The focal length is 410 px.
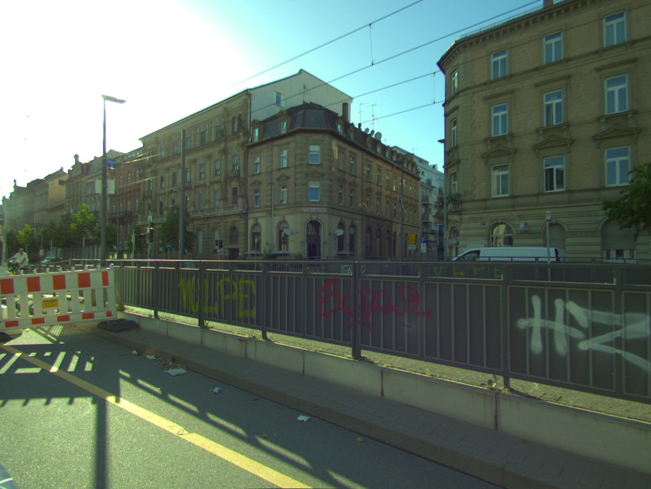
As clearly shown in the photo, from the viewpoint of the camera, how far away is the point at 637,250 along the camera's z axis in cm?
2282

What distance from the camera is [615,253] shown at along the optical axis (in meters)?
23.4

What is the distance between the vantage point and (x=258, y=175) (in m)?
41.8

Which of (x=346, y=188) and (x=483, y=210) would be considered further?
(x=346, y=188)

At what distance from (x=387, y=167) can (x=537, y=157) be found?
1049 inches

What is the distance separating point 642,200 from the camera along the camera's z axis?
18.6m

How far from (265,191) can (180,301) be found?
35710mm

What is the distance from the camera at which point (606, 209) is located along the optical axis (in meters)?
20.4

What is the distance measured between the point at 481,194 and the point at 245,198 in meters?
24.6

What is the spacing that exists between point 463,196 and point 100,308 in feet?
81.4

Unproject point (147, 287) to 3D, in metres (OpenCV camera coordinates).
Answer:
(-3.18, 0.74, 7.01)

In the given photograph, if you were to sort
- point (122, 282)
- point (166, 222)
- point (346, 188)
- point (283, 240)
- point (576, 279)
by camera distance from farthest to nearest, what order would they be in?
point (166, 222) > point (283, 240) > point (346, 188) > point (576, 279) > point (122, 282)

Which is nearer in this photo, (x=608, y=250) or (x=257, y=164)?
(x=608, y=250)

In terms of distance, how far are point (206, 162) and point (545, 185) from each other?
36.3 meters

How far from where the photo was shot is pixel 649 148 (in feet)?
73.0

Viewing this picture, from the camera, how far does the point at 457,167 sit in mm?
28825

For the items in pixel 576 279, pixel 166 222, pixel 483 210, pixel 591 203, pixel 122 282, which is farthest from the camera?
pixel 166 222

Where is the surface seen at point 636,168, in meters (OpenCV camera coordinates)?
(16.14, -3.87, 22.56)

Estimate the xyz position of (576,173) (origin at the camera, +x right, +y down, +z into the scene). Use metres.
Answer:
(14.15, -3.89, 24.24)

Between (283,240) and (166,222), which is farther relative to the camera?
(166,222)

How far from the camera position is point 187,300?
614 cm

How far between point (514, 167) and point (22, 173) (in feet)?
92.1

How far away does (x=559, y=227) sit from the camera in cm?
2500
